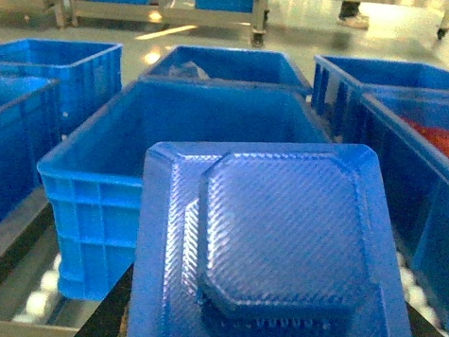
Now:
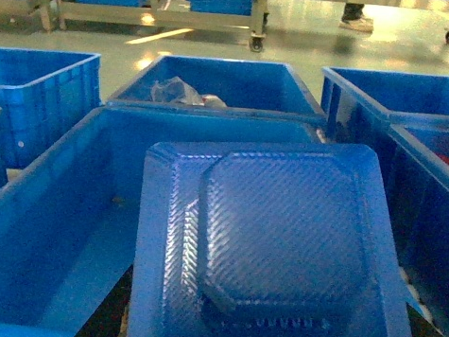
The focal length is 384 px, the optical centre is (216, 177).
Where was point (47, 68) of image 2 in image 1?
[78, 56]
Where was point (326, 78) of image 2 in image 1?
[317, 64]
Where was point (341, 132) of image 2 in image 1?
[329, 110]
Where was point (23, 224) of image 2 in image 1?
[96, 150]
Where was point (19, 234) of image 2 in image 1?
[94, 155]
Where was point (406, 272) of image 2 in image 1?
hidden
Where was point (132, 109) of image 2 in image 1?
[160, 82]
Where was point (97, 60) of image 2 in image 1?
[120, 49]
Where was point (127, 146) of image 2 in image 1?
[155, 111]
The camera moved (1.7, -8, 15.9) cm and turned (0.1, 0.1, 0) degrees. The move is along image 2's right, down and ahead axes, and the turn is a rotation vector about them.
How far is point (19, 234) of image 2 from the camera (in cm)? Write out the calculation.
Match in image 1: (94, 155)
Lens distortion: small
Without the rotation = (94, 155) rotated by (-0.1, -0.1, 0) degrees = (93, 156)
Disparity in y = 156 - 234 = -78 px
Pixels from centre = 156 - 177 = -21 px
Depth = (focal length × move down - pixels from centre × move ahead) / disparity = (384 × (-8) - (-21) × 15.9) / (-78) = (-3072 - (-333.9)) / (-78) = -2738.1 / (-78) = 35.1 cm
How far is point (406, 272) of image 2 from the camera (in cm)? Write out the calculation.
Match in image 1: hidden, so can't triangulate
Depth ≈ 51.5 cm
